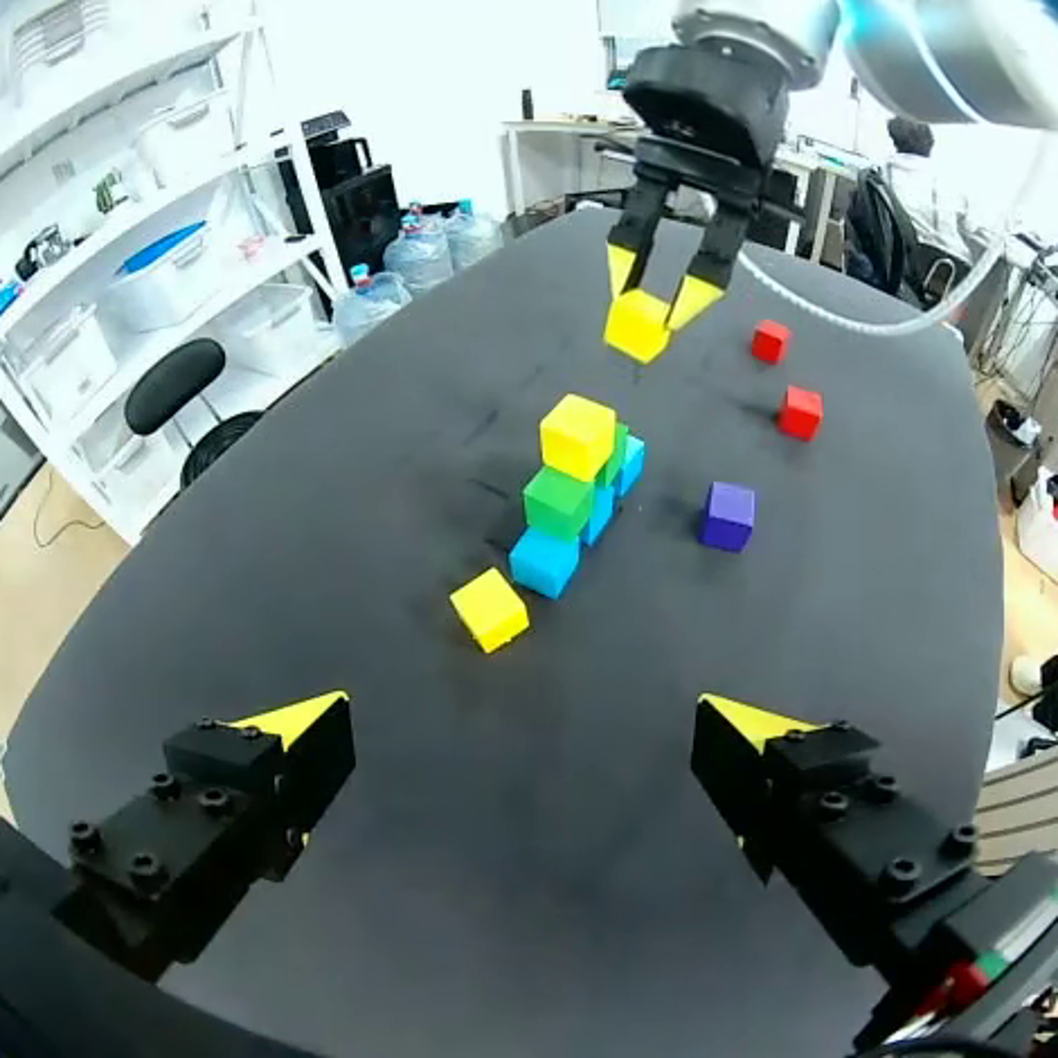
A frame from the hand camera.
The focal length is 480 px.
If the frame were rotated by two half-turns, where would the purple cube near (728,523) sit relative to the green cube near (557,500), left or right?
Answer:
right
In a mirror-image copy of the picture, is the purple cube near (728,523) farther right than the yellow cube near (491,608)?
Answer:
no
